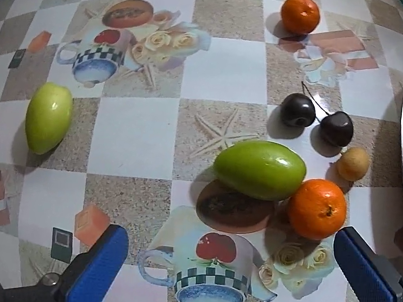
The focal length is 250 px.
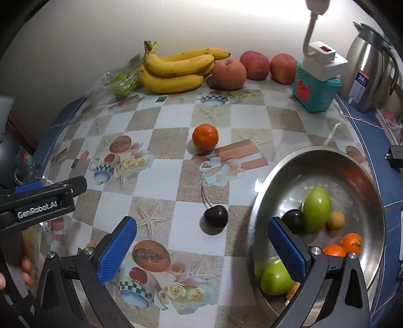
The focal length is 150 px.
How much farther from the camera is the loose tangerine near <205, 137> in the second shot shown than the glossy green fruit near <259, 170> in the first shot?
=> 2.3 inches
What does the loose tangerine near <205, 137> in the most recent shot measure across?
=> 1.4 inches
